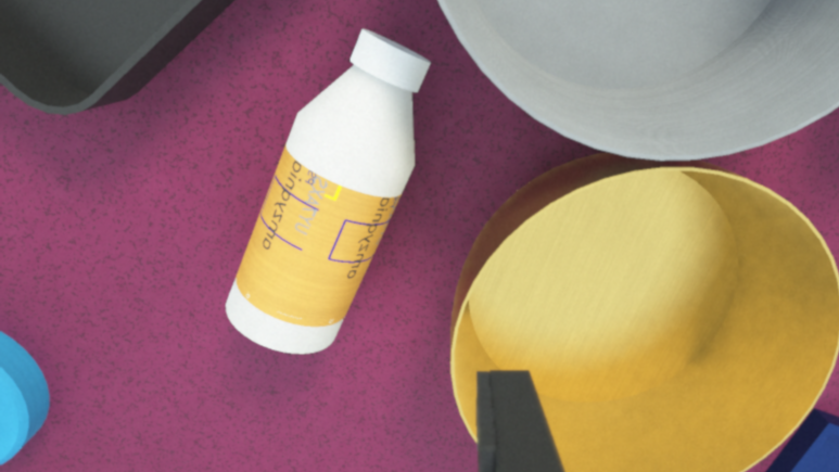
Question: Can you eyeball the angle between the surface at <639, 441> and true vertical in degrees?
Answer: 10

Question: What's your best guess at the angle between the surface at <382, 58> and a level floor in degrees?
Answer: 11

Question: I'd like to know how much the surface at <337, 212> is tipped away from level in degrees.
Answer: 10

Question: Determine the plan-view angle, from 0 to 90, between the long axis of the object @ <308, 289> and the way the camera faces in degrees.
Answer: 21

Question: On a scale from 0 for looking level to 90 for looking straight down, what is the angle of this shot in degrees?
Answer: 69

